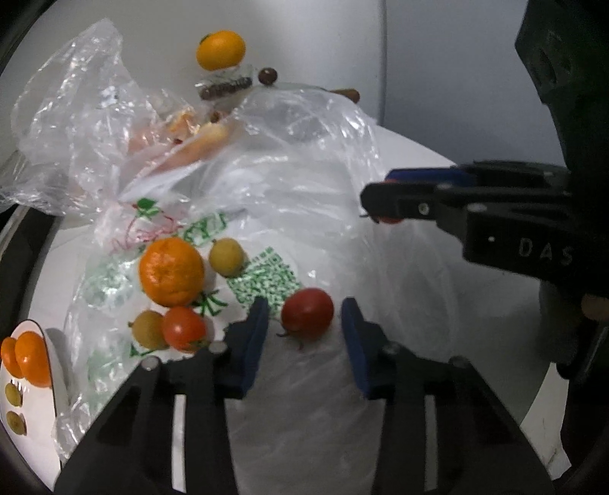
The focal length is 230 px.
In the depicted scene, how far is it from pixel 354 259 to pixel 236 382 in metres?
0.113

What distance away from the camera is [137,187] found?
151mm

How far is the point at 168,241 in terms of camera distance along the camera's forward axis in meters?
0.127

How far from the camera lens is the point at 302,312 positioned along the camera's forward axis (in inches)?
4.33

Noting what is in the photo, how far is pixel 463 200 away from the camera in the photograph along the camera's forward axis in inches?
2.59

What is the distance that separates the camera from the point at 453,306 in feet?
0.417

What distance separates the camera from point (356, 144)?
14.6cm

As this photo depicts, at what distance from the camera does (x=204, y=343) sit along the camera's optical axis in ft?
0.372

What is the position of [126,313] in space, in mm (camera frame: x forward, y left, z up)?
(131, 130, -50)

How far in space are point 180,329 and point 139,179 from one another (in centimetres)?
12.8

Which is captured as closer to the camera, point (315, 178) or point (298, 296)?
point (298, 296)

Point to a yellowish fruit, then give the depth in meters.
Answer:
[227,256], 0.144 meters

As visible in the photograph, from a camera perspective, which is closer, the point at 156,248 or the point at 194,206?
the point at 156,248

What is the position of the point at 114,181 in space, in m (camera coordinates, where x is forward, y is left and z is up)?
(0.140, 0.155, 0.054)

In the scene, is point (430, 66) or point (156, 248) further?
point (430, 66)

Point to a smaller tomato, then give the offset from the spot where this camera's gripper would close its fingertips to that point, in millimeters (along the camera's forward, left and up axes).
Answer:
(184, 329), offset (-25, 62, -9)

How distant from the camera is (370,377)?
0.066 m

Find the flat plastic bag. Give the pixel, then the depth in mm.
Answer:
[267, 273], 156 mm

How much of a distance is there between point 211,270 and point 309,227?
80mm

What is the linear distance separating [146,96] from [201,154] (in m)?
0.179

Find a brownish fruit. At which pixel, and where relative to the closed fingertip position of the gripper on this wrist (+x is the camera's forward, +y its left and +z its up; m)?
(147, 329), offset (-0.023, 0.090, -0.013)
